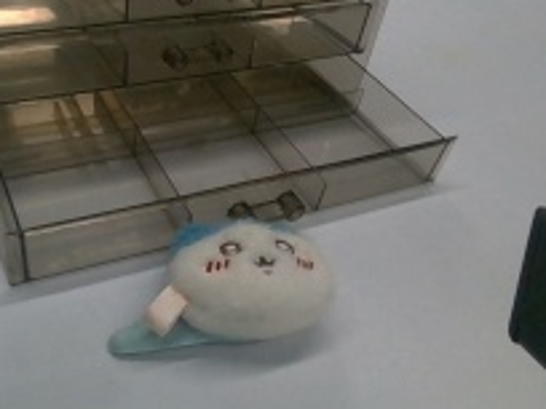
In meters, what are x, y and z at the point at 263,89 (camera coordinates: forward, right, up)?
(0.369, -0.007, 0.071)

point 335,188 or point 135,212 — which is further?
point 335,188

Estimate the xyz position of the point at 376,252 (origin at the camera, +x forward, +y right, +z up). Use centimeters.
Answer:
(28.3, 4.6, -2.3)

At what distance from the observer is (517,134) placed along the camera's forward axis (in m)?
0.40

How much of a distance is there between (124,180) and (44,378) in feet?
0.39

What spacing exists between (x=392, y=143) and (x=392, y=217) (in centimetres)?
5.8

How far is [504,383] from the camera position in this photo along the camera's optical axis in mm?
240

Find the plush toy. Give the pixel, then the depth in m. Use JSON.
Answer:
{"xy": [250, 282], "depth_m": 0.210}

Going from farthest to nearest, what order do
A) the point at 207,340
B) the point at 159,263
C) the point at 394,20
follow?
the point at 394,20
the point at 159,263
the point at 207,340

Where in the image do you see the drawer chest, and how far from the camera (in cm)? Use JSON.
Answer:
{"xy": [164, 20], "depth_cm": 26.9}

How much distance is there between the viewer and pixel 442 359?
0.795 feet

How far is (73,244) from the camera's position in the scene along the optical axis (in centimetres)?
22.2

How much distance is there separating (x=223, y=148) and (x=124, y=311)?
0.412 feet

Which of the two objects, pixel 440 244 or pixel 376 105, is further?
pixel 376 105

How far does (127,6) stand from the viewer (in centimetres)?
25.6

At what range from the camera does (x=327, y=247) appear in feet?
0.92

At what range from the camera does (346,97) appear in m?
0.37

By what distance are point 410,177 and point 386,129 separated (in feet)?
0.12

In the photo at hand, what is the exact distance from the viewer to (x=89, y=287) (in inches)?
9.08
